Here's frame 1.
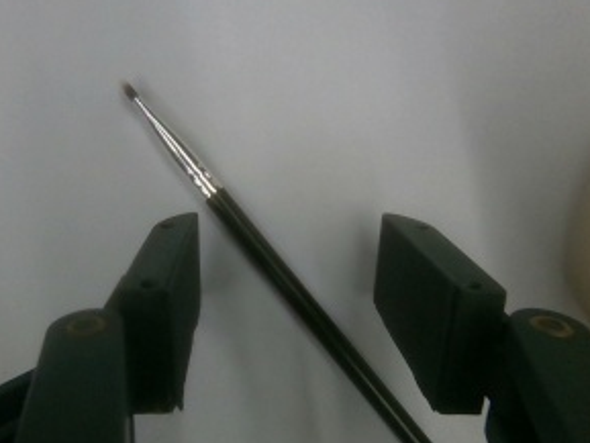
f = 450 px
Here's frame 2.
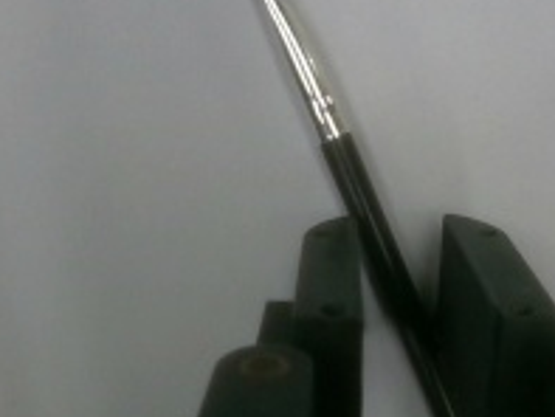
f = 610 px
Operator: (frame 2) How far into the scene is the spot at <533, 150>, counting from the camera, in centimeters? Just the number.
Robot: 10.8
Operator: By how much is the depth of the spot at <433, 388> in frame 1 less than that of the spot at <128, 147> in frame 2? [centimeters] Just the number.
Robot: 4.0
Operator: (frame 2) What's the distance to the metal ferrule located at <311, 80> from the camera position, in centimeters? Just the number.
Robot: 11.2
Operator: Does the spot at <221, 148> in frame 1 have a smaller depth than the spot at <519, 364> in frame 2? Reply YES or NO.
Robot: NO
